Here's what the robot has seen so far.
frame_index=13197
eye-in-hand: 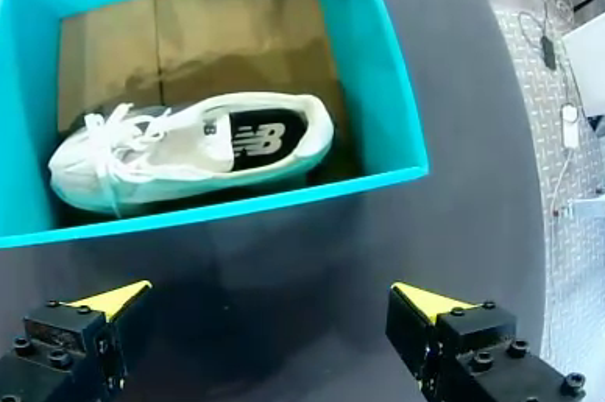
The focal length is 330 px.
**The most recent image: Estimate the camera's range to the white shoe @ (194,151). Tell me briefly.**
The depth is 26.2 centimetres.

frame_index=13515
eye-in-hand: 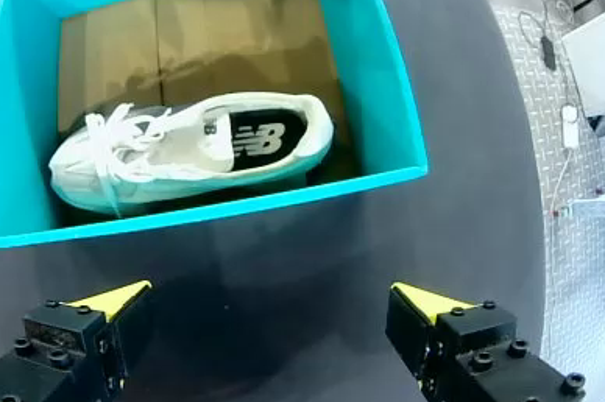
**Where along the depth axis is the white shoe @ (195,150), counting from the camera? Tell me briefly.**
About 26.1 centimetres.

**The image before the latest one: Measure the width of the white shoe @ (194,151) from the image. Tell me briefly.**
That'd be about 7.6 centimetres.

